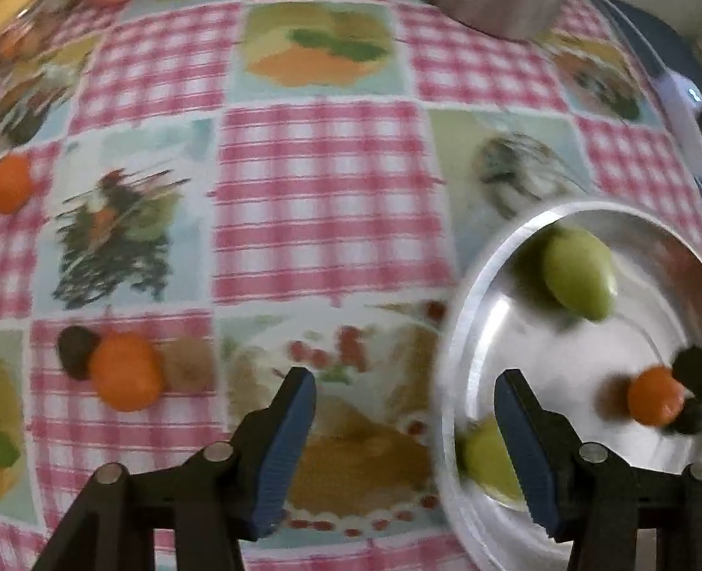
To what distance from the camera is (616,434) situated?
174 mm

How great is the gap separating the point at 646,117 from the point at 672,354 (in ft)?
0.69

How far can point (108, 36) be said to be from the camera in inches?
9.01

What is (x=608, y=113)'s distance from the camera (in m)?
0.24

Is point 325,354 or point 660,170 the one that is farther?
point 660,170

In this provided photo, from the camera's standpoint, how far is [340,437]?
0.554 ft

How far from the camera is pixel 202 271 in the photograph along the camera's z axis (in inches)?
7.29

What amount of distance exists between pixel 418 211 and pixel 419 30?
6.21 inches

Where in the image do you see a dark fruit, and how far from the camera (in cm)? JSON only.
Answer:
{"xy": [77, 351], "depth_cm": 15.3}

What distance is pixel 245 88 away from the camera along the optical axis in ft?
0.71

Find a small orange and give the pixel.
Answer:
(8, 183)

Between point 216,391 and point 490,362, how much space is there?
0.429 ft

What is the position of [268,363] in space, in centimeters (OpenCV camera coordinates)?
(-3.8, 3.6, 17.6)

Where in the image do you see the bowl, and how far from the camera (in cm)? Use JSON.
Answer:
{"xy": [459, 333], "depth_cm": 15.4}

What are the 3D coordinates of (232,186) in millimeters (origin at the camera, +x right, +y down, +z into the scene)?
(-64, -52, 199)

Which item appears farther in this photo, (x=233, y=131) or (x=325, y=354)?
(x=233, y=131)

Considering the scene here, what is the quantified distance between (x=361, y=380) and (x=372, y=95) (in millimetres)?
167

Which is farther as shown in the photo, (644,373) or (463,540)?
(644,373)

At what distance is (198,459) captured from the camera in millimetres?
77

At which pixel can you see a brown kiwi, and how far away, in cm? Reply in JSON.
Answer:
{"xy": [188, 364], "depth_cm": 15.4}

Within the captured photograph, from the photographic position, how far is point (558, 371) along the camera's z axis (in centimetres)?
18.3
